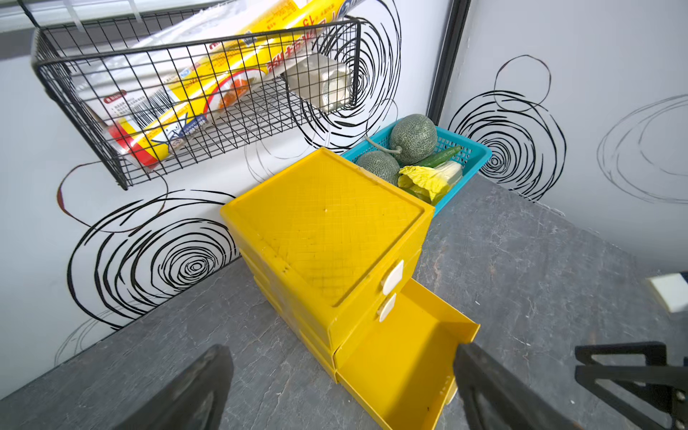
Input: Exercise: find the lateral displacement from the fingertips to the yellow drawer at (326, 227). Tell me briefly.
Output: I'd say 0.7 inches left.
Input: Estimate the camera's range to the yellow drawer at (326, 227). Tell me briefly.
Output: Looks like 11.2 inches.
